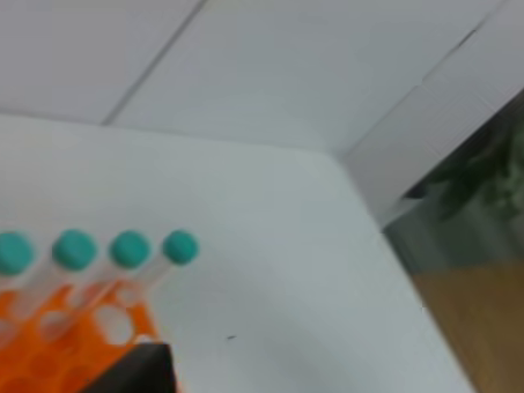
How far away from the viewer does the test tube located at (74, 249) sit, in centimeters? 35.5 centimeters
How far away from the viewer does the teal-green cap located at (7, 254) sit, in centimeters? 32.6 centimeters
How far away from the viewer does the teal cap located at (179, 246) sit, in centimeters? 41.6 centimeters
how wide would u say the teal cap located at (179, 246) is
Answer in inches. 0.8 inches
